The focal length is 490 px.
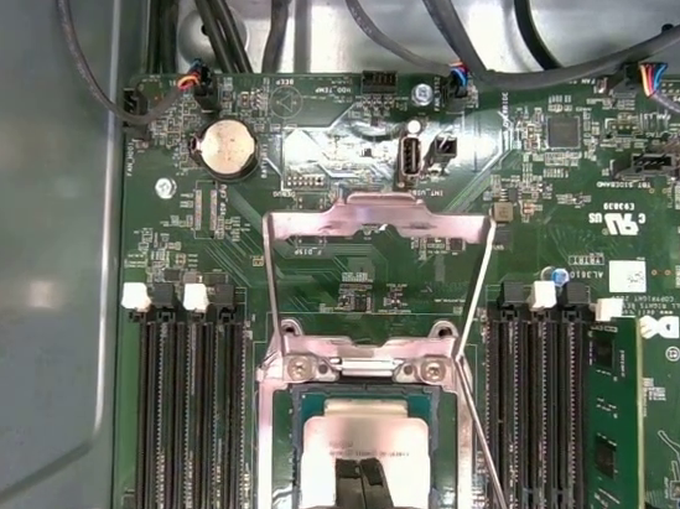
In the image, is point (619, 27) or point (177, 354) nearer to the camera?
point (177, 354)

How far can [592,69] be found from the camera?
0.176 meters

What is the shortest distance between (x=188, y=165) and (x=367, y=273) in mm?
77

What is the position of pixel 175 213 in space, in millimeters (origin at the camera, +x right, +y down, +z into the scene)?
(-61, -15, 180)

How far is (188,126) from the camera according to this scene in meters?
0.184

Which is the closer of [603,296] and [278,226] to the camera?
[278,226]

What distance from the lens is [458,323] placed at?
0.176m

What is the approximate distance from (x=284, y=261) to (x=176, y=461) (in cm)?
8.1

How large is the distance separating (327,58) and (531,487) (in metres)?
0.179

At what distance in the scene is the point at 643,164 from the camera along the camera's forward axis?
17.2 centimetres

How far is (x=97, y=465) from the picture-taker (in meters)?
0.164

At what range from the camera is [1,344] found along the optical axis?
0.120 metres

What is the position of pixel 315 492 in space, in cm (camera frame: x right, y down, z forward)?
(-0.8, 8.1, 16.2)

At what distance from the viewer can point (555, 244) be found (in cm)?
17.8

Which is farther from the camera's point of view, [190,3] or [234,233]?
[190,3]

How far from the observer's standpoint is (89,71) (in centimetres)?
15.1

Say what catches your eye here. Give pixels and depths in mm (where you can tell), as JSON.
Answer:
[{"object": "dull silver-grey square cpu", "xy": [338, 435], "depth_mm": 164}, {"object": "thin silver cpu cover", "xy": [374, 227]}]

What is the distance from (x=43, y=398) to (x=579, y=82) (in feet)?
0.683
